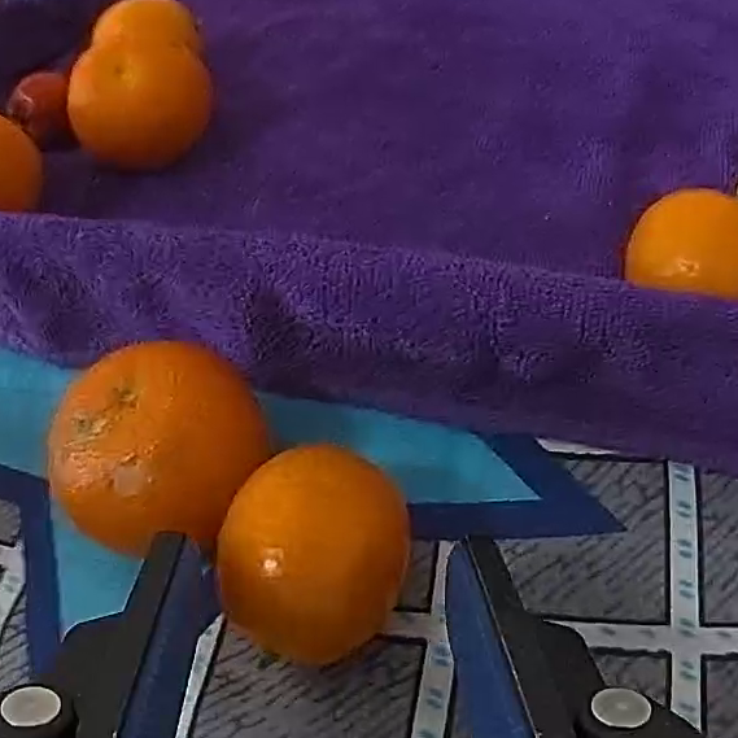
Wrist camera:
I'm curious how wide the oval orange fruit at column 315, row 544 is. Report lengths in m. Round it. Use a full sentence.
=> From the image, the width of the oval orange fruit at column 315, row 544 is estimated at 0.03 m.
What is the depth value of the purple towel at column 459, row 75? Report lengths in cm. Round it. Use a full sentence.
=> The depth of the purple towel at column 459, row 75 is 22 cm.
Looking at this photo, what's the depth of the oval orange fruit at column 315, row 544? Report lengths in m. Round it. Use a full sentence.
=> Relative to the camera, the oval orange fruit at column 315, row 544 sits at a depth of 0.12 m.
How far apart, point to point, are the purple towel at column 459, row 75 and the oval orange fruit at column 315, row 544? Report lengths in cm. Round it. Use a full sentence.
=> The purple towel at column 459, row 75 and the oval orange fruit at column 315, row 544 sit about 15 cm from each other.
